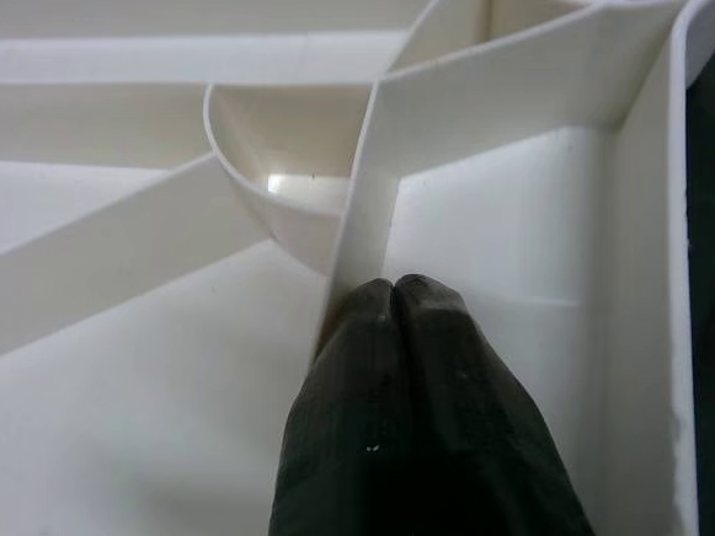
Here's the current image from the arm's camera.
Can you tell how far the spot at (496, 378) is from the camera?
That's 6.3 cm.

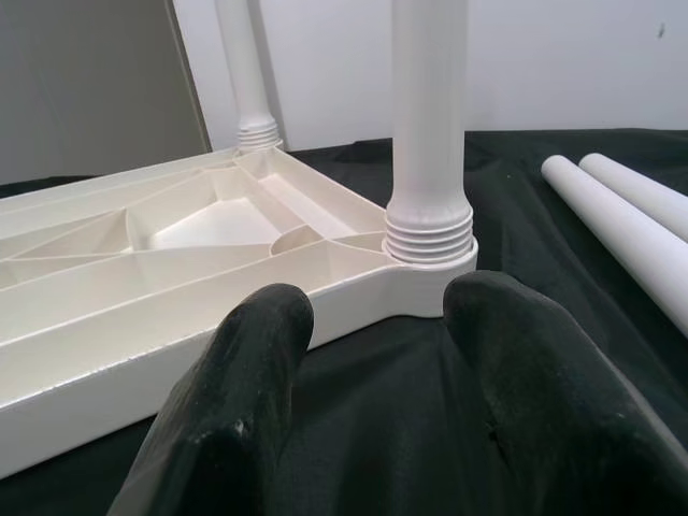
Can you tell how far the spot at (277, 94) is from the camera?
That's 52.2 cm.

